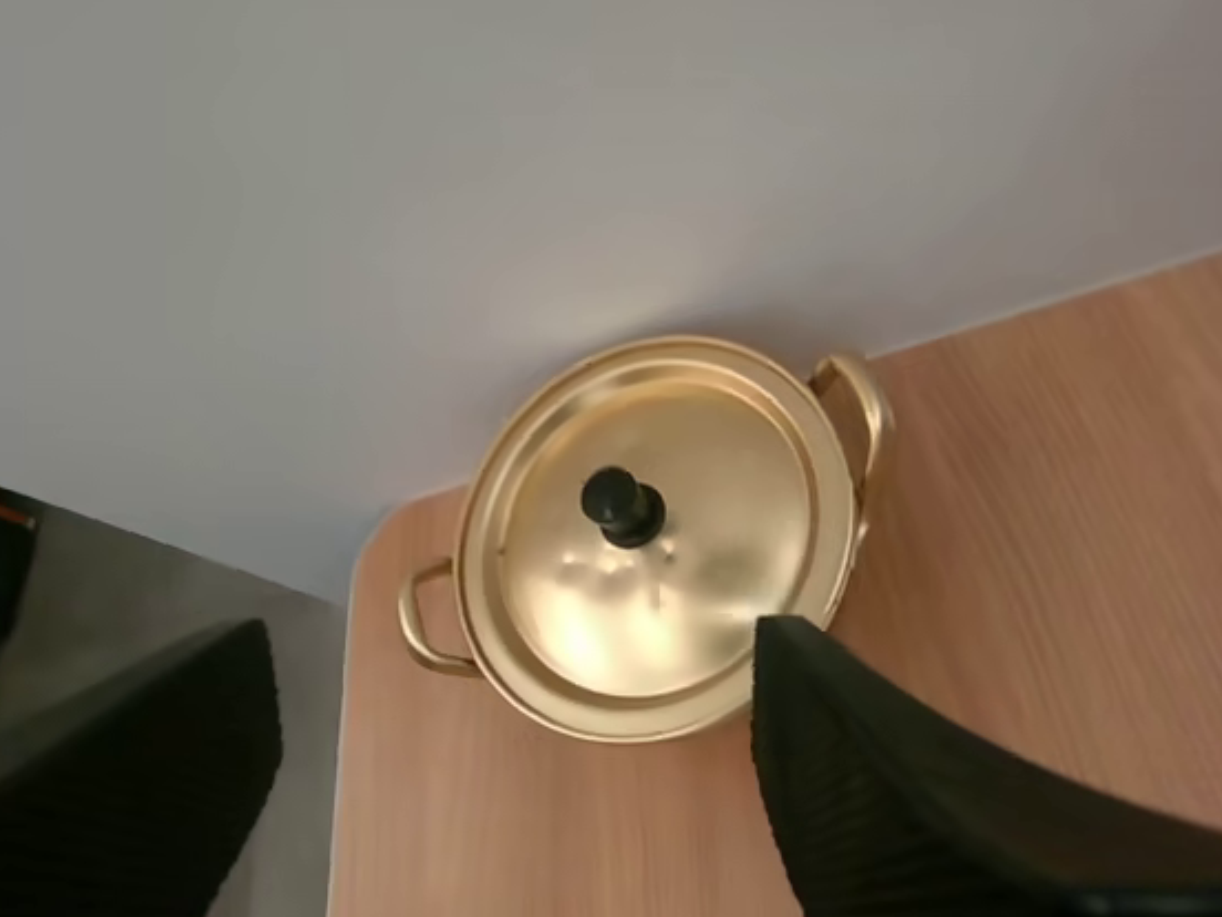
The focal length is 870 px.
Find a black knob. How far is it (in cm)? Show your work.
Pixel: (627, 508)
Endpoints: (593, 476), (654, 537)
Span in the image = sqrt((654 - 593)^2 + (537 - 476)^2) = 86 px
Real span: about 3.4 cm
Distance from the camera = focal length * real span / span in the image = 870 * 3.4 / 86 = 34.4 cm
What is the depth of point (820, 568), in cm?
30.6
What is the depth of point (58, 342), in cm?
35.3
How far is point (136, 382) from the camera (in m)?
0.381
